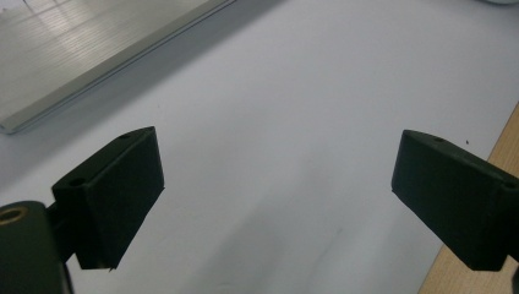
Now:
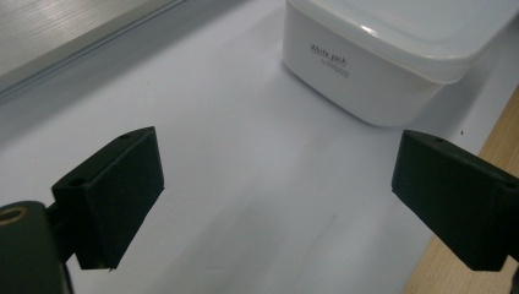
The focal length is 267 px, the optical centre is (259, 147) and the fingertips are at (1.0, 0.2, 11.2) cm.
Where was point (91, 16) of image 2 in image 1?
[106, 47]
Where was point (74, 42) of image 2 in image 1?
[91, 71]
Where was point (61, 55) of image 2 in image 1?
[81, 84]
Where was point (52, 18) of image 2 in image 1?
[71, 51]
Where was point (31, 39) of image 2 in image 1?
[53, 72]
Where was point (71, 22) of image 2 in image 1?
[88, 54]
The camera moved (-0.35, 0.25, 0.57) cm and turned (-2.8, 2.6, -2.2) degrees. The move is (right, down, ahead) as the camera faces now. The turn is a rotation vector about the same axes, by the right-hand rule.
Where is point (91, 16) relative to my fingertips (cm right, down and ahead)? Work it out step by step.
In image 1: (106, 47)
Lens distortion: small
Without the rotation = (106, 47) rotated by (2.8, -2.6, 2.2) degrees = (90, 22)
Parallax in y = 22 − 16 = 6 px, too small to triangulate
Depth ≈ 20.8 cm
Right of the camera ≈ -13.3 cm
Down from the camera ≈ -10.3 cm
From the fingertips = (right, down, depth) − fingertips = (-13.3, -10.3, 20.8) − (1.0, 0.2, 11.2) = (-14.3, -10.5, 9.6) cm
Between the fingers? no
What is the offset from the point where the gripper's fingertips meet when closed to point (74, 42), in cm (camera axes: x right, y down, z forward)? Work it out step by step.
In image 1: (91, 71)
Lens distortion: small
Without the rotation = (91, 71) rotated by (2.8, -2.6, 2.2) degrees = (74, 47)
Parallax in y = 47 − 42 = 5 px, too small to triangulate
Depth ≈ 19.4 cm
Right of the camera ≈ -13.7 cm
Down from the camera ≈ -7.7 cm
From the fingertips = (right, down, depth) − fingertips = (-13.7, -7.7, 19.4) − (1.0, 0.2, 11.2) = (-14.7, -7.9, 8.2) cm
Between the fingers? no
